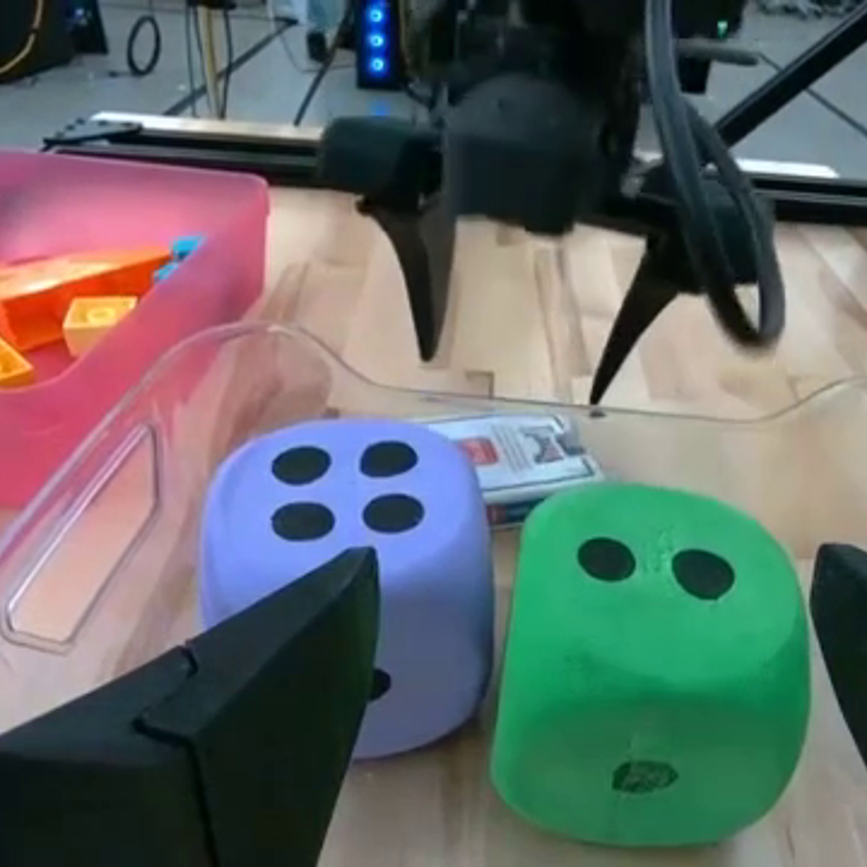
Would denying that the purple die at x=429, y=593 is to the left of the green die at x=651, y=656 be a mistake? -> yes
If the green die at x=651, y=656 and the purple die at x=429, y=593 were swept rightward together in the camera's view, which of the green die at x=651, y=656 or the purple die at x=429, y=593 would be at the back, liable to be bumped from behind? -> the purple die
